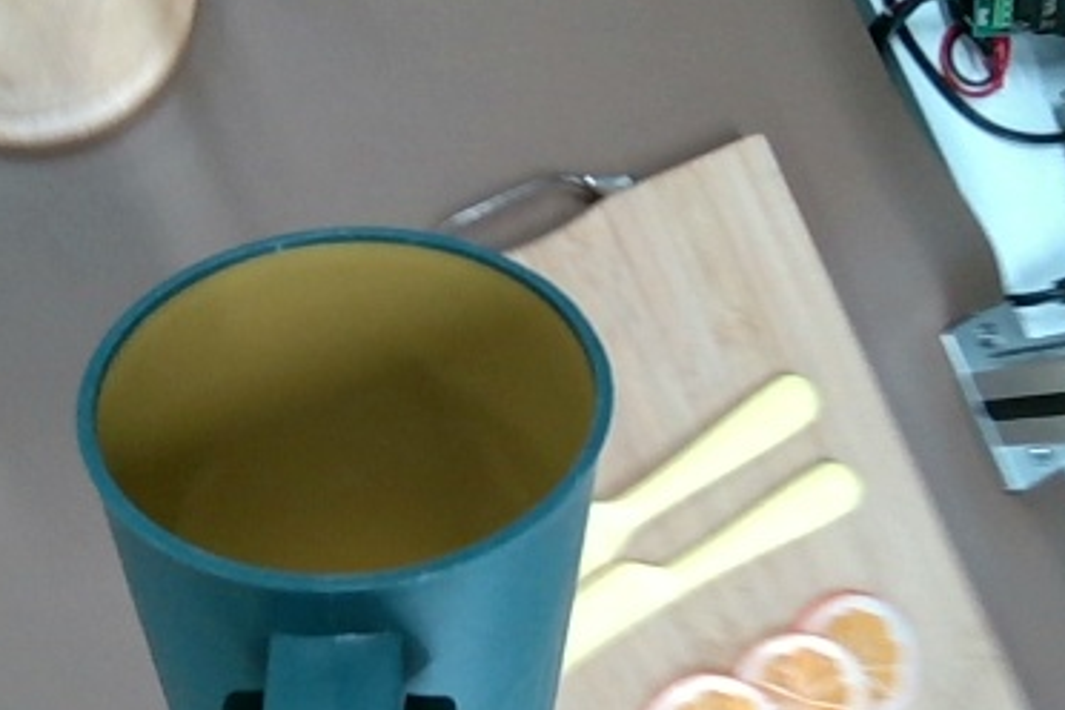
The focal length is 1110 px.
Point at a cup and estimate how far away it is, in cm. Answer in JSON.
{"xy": [344, 428], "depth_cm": 21.5}
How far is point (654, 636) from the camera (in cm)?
44.9
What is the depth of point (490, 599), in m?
0.15
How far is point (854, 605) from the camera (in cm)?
46.5
